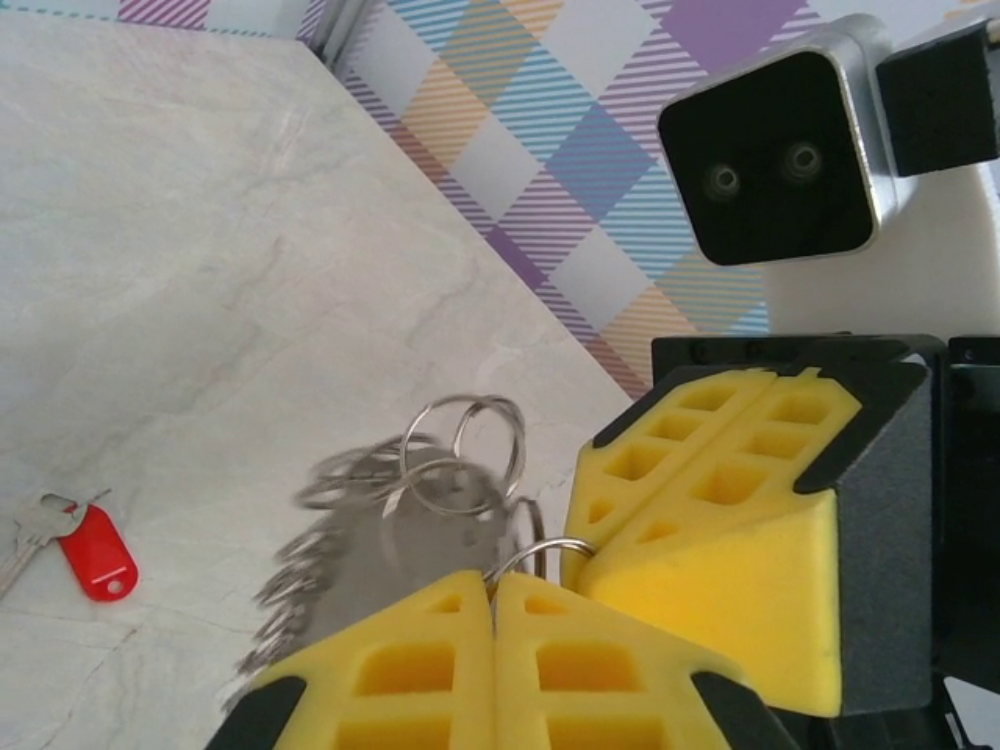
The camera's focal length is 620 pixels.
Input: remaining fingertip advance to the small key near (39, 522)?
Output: approximately 145mm
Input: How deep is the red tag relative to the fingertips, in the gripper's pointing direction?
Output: approximately 144mm
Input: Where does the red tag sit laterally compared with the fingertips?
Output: 178mm left
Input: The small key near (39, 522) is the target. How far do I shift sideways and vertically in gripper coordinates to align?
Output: 199mm left / 103mm down
